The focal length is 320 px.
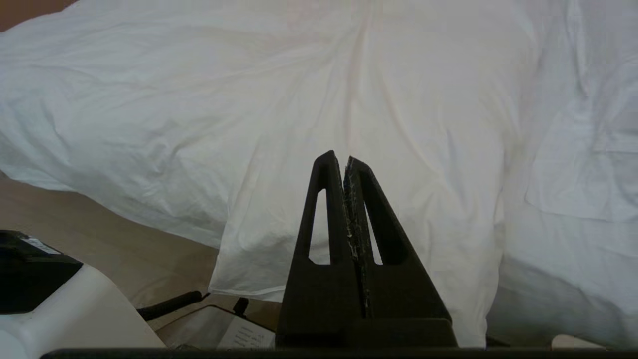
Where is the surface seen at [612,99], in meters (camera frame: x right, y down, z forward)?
(0.416, -0.117, 0.455)

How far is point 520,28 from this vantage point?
56.6 centimetres

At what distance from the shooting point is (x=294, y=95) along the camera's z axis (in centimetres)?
53.2

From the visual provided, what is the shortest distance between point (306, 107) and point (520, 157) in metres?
0.327

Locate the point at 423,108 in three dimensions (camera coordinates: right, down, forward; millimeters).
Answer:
(147, -105, 459)

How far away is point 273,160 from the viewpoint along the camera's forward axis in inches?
19.14

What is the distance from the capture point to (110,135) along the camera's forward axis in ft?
2.030

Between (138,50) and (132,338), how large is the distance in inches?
29.92

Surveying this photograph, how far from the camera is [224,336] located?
682mm

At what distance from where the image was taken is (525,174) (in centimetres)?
45.3

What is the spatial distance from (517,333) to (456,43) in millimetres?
474

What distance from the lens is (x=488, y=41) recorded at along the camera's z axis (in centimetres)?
54.4

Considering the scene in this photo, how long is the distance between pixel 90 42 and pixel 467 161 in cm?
100.3

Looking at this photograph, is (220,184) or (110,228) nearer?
(220,184)

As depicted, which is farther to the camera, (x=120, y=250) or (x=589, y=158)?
(x=120, y=250)

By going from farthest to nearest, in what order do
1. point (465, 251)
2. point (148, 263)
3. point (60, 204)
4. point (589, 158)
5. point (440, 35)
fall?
point (60, 204), point (148, 263), point (440, 35), point (589, 158), point (465, 251)

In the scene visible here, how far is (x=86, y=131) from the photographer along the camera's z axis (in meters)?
0.643

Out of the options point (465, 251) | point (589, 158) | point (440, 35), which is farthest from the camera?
point (440, 35)

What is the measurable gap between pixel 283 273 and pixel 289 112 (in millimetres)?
255

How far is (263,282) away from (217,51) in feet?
1.764

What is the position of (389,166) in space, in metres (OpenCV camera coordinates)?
(0.088, -0.020, 0.416)

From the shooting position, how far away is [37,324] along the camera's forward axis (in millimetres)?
220
